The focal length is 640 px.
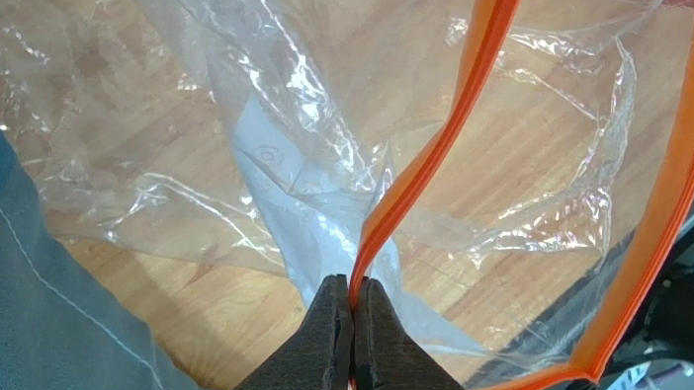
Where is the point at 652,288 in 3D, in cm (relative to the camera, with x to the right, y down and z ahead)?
(23.9, 7.3, 49.2)

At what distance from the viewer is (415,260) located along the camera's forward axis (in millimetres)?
368

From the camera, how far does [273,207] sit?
0.298m

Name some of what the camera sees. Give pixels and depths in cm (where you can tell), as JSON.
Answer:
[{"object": "orange zipper", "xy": [474, 71]}, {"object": "bag", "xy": [308, 26], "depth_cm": 28.4}]

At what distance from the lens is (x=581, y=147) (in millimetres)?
408

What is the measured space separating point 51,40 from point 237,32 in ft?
0.235

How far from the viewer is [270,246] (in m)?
0.313

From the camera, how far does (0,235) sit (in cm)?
16.5

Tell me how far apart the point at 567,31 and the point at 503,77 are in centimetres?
5.2

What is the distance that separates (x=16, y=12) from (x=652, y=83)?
1.222ft

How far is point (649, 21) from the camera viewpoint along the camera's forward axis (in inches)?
15.77

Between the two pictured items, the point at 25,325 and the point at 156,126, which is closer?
the point at 25,325

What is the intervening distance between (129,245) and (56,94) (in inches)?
2.78

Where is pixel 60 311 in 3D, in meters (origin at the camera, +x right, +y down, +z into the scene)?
(-0.084, 0.034, 0.188)

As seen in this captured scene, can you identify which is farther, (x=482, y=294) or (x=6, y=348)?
(x=482, y=294)

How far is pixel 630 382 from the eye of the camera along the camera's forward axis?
1.784 ft

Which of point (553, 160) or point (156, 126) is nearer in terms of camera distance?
point (156, 126)

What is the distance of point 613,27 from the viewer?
15.20 inches
